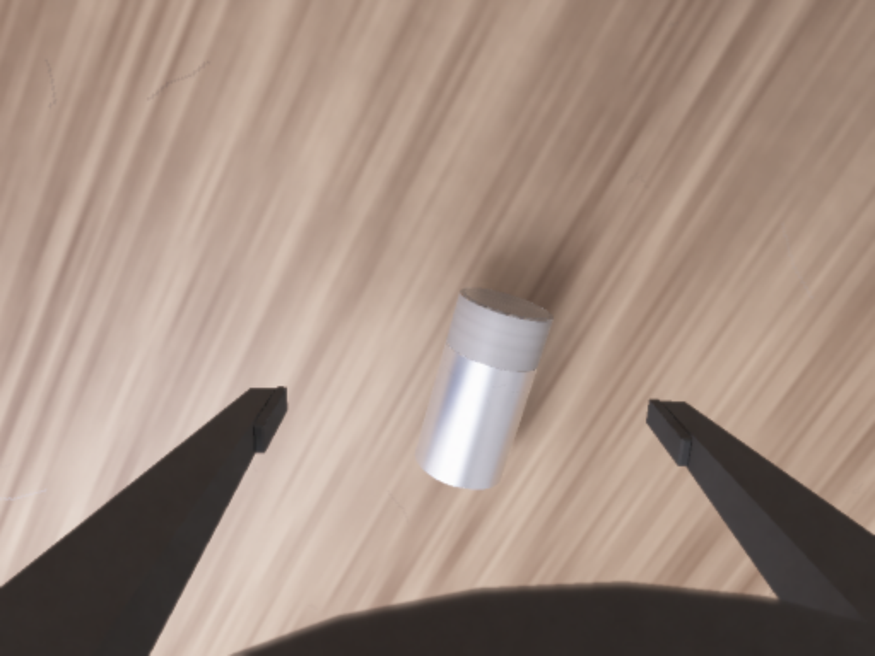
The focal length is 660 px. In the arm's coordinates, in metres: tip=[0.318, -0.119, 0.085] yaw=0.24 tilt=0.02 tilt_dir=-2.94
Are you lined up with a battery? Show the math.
Battery: pixel (481, 386)
Going straight down, the gripper lands at: (466, 383)
Gap right in the image ≈ 0.003 m
Gap up in the image ≈ -0.001 m
Image right, in the arm's axes = (cos(yaw), sin(yaw)) = (cos(0.24), sin(0.24)) = (0.971, 0.238)
Image up, in the arm's axes = (-sin(yaw), cos(yaw)) = (-0.238, 0.971)
Move = gap right × image right + gap up × image up = 0.003 × (0.971, 0.238) + (-0.001) × (-0.238, 0.971) = (0.003, 0.000) m
Target = tip + move = (0.318, -0.119) + (0.003, 0.000) = (0.321, -0.119) m
Length of the move = √(0.003² + 0.000²) = 0.003 m
Lined up (within 0.02 m)? 0.003 < 0.02, so yes
